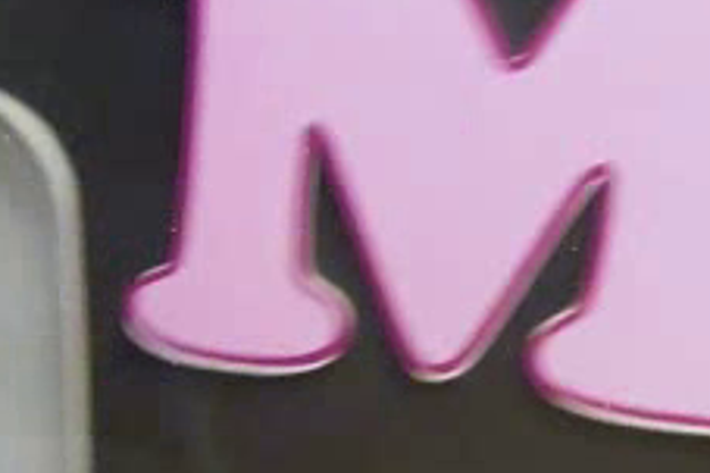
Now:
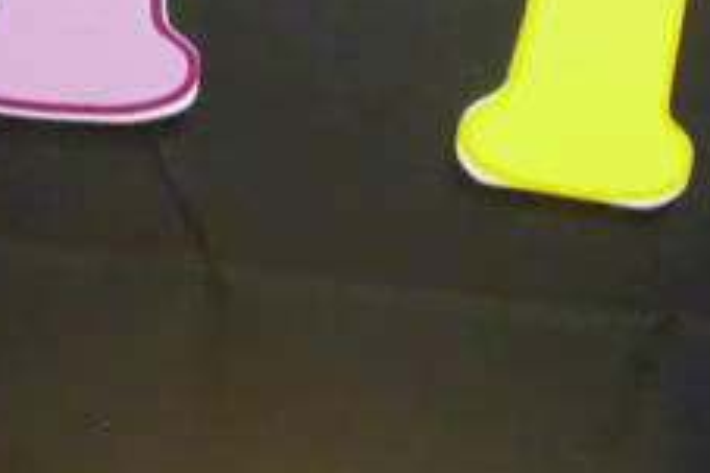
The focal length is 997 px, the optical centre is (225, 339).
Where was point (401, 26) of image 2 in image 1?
out of view
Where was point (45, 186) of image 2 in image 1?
out of view
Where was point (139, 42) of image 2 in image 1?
out of view
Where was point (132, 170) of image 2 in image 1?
out of view
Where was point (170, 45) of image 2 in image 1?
out of view
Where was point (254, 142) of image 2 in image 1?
out of view
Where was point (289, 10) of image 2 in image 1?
out of view
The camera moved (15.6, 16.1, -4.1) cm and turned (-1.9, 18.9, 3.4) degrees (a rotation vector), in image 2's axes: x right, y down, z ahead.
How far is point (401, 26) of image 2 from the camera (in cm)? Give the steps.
Same point in image 1: out of view, so can't triangulate
Estimated depth ≈ 52.9 cm
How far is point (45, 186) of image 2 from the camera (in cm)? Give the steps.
Same point in image 1: out of view, so can't triangulate
Estimated depth ≈ 55.4 cm
